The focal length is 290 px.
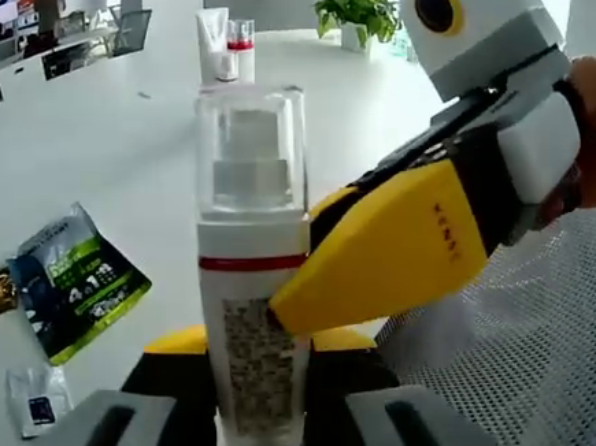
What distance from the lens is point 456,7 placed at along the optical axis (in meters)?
0.082

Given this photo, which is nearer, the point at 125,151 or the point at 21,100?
the point at 125,151

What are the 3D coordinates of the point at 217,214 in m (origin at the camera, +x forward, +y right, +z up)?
(0.061, -0.017, 0.002)

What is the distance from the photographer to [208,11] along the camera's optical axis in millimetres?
302

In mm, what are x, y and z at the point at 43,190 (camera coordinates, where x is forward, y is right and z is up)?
(269, -332, 33)

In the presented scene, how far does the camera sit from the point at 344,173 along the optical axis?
367 mm

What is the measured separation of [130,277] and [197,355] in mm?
174

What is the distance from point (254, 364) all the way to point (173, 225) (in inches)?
9.07

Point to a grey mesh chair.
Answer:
[541,329]

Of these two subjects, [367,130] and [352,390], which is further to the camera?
[367,130]

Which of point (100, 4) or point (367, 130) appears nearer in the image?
point (367, 130)

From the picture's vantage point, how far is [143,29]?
1.494 metres

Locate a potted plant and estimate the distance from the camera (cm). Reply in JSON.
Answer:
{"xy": [359, 6], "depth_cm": 86.3}

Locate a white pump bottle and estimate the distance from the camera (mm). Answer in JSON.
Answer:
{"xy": [254, 275], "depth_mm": 64}

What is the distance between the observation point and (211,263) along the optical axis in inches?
2.44

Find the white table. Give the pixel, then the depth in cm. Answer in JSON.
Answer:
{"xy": [104, 138], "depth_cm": 37.2}

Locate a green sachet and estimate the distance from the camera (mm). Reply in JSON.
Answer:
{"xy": [78, 282], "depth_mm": 199}

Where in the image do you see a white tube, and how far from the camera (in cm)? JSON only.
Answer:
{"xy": [214, 38], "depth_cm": 33.2}

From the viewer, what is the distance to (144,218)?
268 mm

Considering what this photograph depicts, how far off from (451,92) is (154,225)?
0.900 ft

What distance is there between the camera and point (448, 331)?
20.7cm

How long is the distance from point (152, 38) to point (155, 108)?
8.312ft

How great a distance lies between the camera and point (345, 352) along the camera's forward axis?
8.7cm
